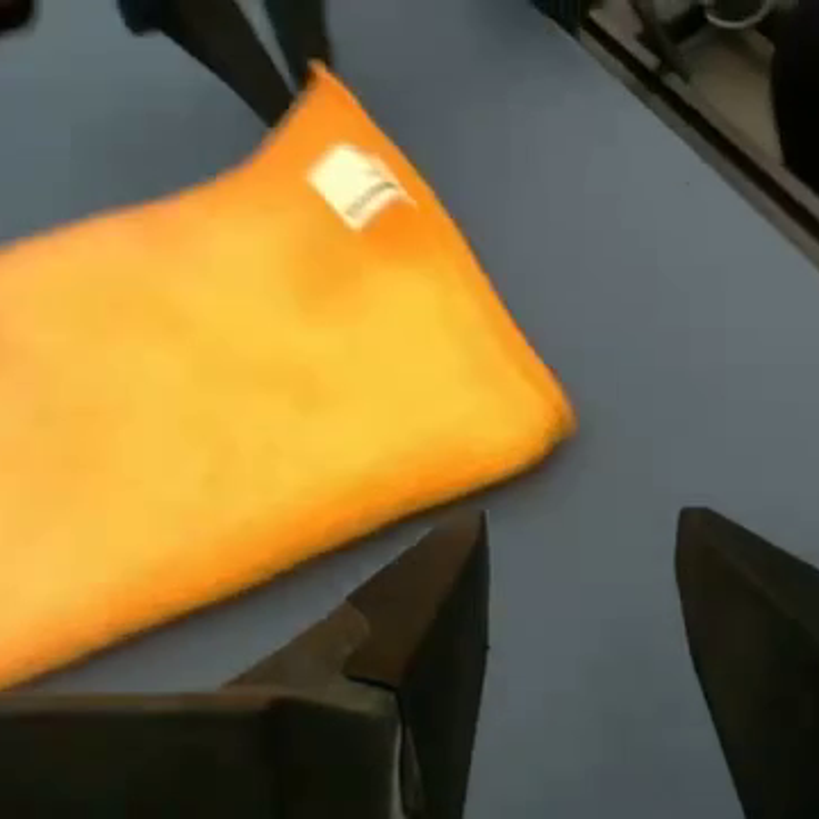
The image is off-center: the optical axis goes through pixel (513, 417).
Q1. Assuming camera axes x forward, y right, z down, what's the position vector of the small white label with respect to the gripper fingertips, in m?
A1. (0.129, -0.062, -0.095)

